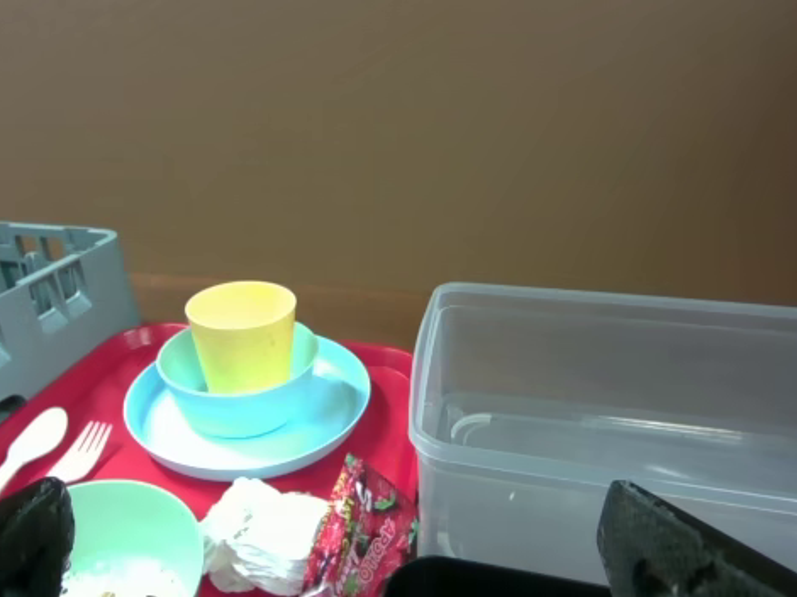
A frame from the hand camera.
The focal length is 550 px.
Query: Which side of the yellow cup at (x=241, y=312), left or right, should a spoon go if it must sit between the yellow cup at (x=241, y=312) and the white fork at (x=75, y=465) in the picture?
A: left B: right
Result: A
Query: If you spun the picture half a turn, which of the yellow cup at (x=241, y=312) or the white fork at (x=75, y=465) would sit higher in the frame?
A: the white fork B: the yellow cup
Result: A
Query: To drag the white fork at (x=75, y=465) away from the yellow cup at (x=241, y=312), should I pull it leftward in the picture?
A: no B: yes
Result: B
